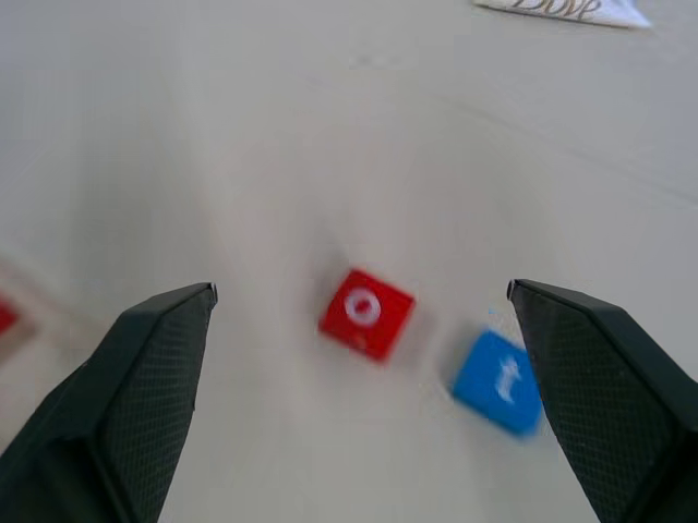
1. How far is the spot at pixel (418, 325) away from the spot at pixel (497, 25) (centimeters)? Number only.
26.4
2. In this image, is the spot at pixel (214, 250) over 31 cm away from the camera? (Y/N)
N.
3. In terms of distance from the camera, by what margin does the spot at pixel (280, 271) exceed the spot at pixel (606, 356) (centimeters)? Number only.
12.2
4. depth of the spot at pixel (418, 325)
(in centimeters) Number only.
18.2
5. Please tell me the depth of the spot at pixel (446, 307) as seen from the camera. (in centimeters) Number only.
18.8
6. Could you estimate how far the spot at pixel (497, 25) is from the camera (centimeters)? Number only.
32.3
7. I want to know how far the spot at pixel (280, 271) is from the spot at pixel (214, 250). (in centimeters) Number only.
3.2
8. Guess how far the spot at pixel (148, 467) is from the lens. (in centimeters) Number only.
6.7
